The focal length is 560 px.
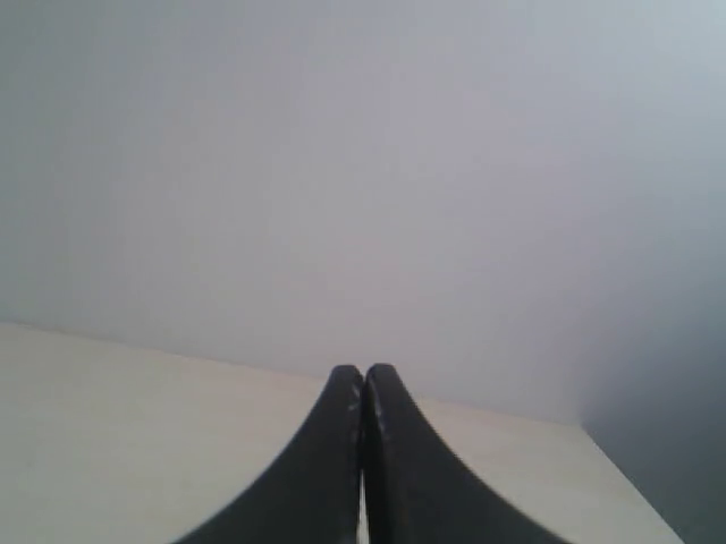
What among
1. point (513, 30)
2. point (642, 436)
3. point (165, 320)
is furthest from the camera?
point (642, 436)

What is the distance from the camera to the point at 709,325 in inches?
28.48

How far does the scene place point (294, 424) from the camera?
60.2 centimetres

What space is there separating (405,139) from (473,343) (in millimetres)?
271

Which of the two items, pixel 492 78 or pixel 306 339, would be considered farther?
pixel 306 339

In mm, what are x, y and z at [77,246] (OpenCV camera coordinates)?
(-323, -4, 642)

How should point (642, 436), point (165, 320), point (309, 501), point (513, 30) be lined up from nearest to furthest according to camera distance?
point (309, 501) < point (513, 30) < point (165, 320) < point (642, 436)

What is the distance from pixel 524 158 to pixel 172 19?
411mm

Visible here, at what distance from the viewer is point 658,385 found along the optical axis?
2.435 feet

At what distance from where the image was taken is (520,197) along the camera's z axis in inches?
25.97

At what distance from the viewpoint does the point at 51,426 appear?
1.632 feet

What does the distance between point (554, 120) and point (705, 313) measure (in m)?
0.326

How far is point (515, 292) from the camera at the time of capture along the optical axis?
27.34 inches

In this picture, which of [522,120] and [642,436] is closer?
[522,120]

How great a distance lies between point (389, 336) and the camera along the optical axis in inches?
27.57

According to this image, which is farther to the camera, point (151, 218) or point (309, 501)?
point (151, 218)

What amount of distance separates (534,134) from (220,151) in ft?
1.167

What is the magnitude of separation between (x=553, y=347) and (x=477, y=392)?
0.113m

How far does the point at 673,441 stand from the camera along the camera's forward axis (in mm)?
766

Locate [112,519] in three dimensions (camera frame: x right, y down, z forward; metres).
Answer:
(-0.183, 0.199, 0.416)

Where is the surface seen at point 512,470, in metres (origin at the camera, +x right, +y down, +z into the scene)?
(0.164, 0.241, 0.614)

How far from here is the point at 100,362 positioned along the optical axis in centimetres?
61.8

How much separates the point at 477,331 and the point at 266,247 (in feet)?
0.927
